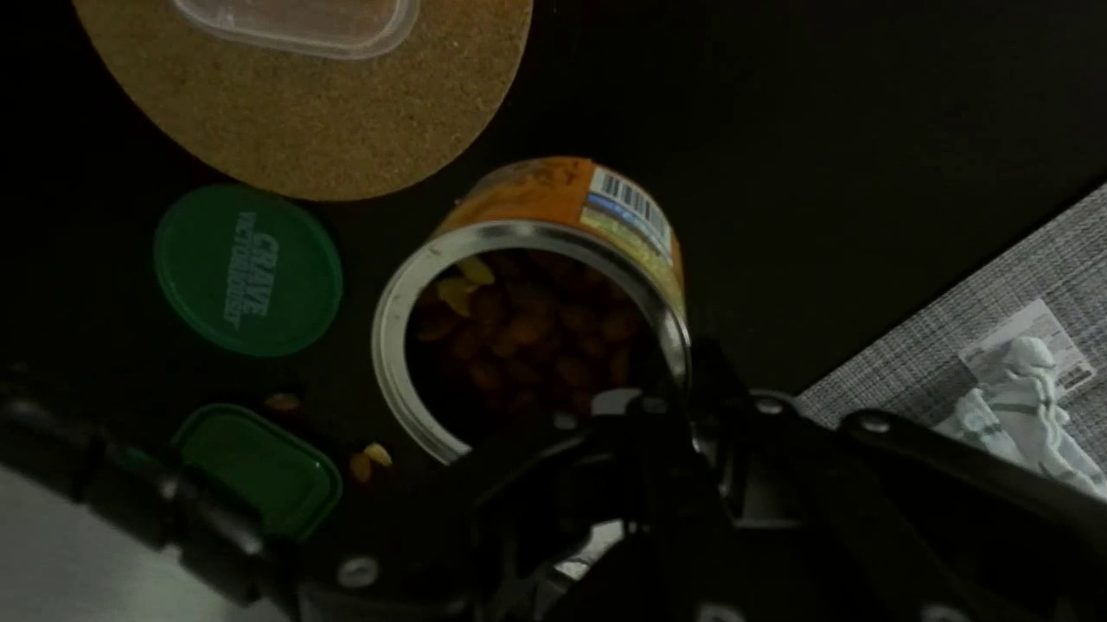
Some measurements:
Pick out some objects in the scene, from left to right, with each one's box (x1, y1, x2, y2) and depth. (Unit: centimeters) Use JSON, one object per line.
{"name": "round cork mat", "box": [74, 0, 532, 200], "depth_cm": 27.1}
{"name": "round green lid", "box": [155, 184, 342, 357], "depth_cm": 30.5}
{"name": "round green lid", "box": [172, 403, 342, 541], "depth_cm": 35.9}
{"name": "gray woven placemat", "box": [798, 185, 1107, 466], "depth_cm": 31.1}
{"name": "white cloth", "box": [934, 337, 1107, 501], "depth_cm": 27.5}
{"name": "white paper label", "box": [958, 299, 1096, 397], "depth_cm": 30.5}

